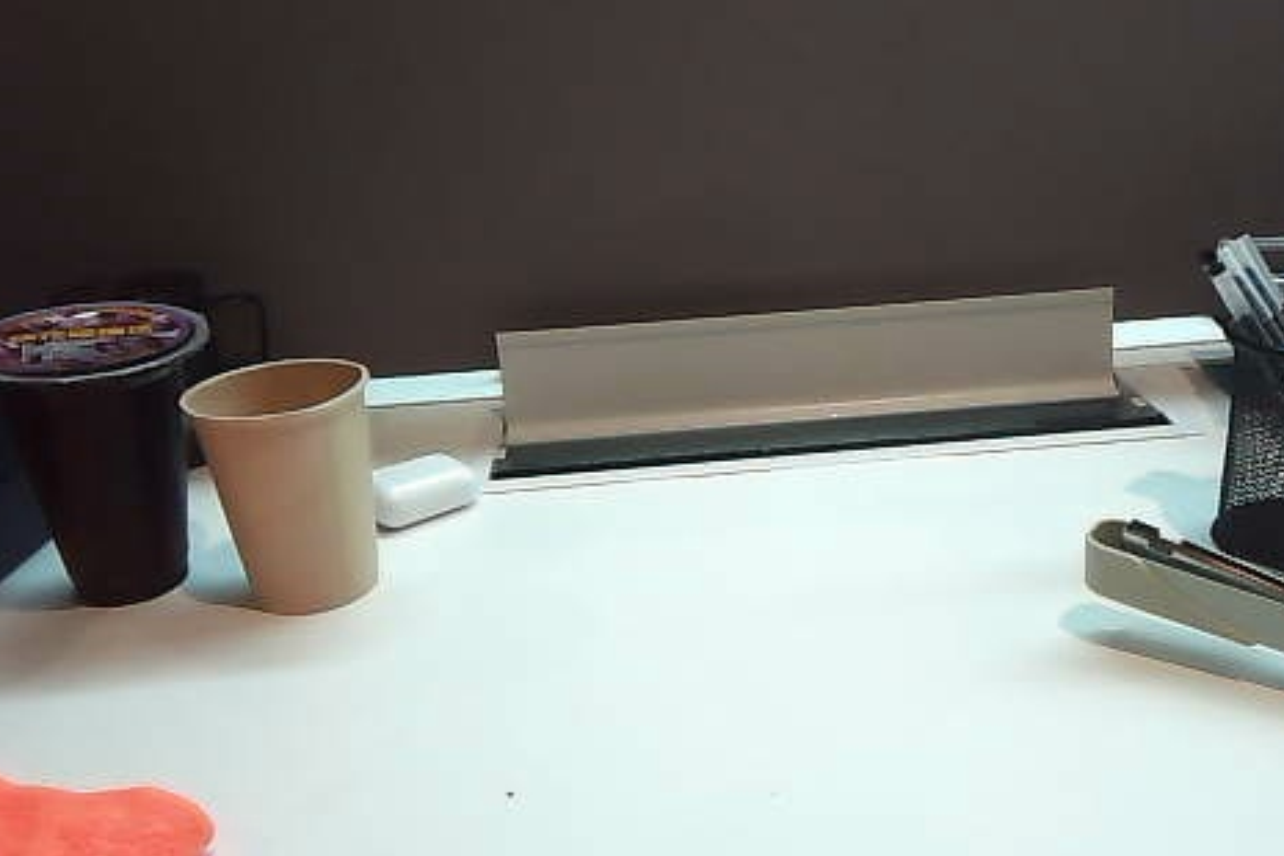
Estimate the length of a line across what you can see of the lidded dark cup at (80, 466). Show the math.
Physical size ≈ 12.6 cm
Edges: (80, 305), (80, 597)
Size in the image = 597 − 305 = 292 px
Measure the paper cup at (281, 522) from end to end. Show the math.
Physical size ≈ 10.8 cm
Edges: (273, 363), (287, 614)
Size in the image = √((287 − 273)² + (614 − 363)²) = 251 px
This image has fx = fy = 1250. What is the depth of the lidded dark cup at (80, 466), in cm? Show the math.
Depth = focal length × physical size / size in the image = 1250 × 12.6 / 292 = 53.9 cm
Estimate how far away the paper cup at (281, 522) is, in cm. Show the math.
Depth = focal length × physical size / size in the image = 1250 × 10.8 / 251 = 53.8 cm
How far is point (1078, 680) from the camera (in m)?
0.456
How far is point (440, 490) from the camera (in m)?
0.620
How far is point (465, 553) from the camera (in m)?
0.581
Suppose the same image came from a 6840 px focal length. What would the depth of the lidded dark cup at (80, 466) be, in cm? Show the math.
Depth = focal length × physical size / size in the image = 6840 × 12.6 / 292 = 295.2 cm
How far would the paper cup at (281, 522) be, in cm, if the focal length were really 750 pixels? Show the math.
Depth = focal length × physical size / size in the image = 750 × 10.8 / 251 = 32.3 cm
